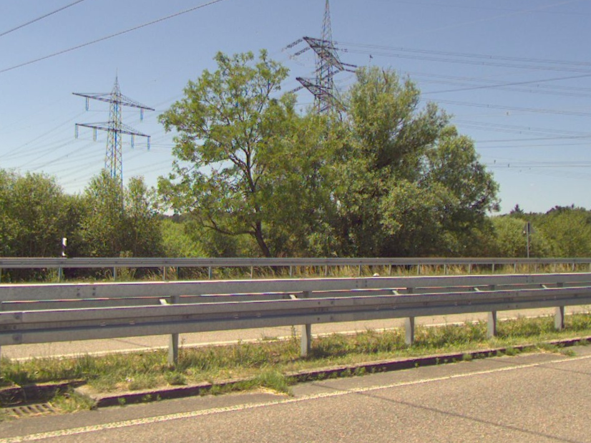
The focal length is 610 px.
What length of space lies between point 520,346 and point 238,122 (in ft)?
76.9

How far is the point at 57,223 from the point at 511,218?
37658mm

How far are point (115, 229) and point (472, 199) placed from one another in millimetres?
27043

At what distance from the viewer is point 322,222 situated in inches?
1534

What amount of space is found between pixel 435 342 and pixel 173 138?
28952mm

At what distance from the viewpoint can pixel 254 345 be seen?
25.7 feet

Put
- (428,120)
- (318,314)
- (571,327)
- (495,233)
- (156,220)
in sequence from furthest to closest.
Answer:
(495,233)
(428,120)
(156,220)
(571,327)
(318,314)

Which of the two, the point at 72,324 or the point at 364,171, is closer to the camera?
the point at 72,324

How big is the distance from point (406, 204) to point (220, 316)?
1240 inches

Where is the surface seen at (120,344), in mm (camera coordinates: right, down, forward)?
(-2442, 1658, 8306)

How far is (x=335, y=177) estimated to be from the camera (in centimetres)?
3828

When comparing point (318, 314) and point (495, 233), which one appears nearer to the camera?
point (318, 314)

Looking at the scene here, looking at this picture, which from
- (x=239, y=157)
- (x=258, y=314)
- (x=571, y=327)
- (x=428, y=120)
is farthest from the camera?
(x=428, y=120)

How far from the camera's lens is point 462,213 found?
144 feet

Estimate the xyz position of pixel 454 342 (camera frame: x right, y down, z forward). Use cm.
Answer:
(215, 160, 890)

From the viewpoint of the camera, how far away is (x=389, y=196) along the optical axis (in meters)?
38.3

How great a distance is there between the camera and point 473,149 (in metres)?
43.6

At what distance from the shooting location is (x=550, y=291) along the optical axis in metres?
11.5

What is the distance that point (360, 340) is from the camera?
888 cm

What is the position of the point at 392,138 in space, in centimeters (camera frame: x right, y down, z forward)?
(594, -506, 4068)

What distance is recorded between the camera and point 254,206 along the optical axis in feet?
119

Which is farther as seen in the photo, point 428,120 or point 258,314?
point 428,120

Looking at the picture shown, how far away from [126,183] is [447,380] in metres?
25.6
